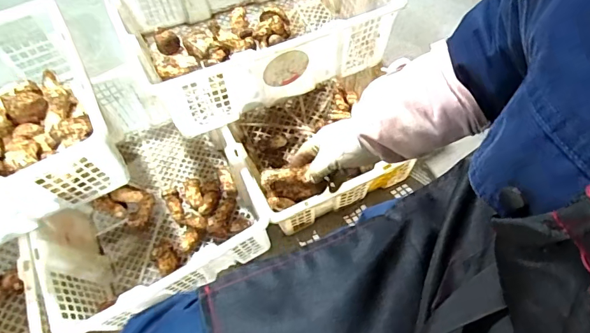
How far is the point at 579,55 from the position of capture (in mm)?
140

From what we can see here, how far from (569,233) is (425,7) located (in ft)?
3.838

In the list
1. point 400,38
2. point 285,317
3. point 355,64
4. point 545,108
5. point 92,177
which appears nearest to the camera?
point 545,108

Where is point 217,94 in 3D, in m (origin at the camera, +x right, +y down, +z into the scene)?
(-0.129, -0.125, 0.731)

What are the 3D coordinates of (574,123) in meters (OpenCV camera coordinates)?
(0.105, -0.016, 0.144)

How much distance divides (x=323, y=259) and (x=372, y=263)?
0.129 feet

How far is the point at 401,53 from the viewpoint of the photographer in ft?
3.648

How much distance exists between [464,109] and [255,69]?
42.1 cm

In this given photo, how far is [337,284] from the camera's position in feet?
1.054

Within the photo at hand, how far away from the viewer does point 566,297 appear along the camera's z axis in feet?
0.515

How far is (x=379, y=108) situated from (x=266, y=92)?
14.73 inches

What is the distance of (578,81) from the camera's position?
0.460ft

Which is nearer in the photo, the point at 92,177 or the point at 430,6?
the point at 92,177

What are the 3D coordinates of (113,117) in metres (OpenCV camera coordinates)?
(-0.415, -0.117, 1.023)

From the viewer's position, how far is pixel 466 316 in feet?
0.844

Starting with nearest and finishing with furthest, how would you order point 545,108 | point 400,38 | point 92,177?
point 545,108 < point 92,177 < point 400,38

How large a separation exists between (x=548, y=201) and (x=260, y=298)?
22.0 cm

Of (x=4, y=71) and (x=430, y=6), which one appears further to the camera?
(x=430, y=6)

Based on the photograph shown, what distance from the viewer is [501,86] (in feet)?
1.255

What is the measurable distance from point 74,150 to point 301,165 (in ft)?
1.130

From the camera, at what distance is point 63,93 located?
0.837m

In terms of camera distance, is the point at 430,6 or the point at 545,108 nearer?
the point at 545,108

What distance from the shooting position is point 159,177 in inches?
39.04
